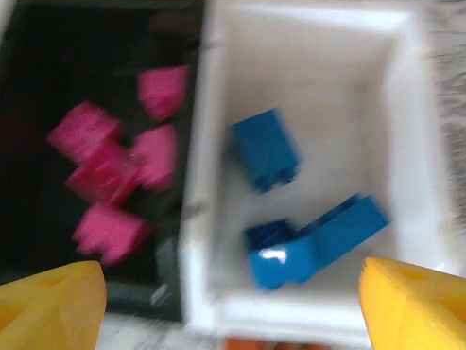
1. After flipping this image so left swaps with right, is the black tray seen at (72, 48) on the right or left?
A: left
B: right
B
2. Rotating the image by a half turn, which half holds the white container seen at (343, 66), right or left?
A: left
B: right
A
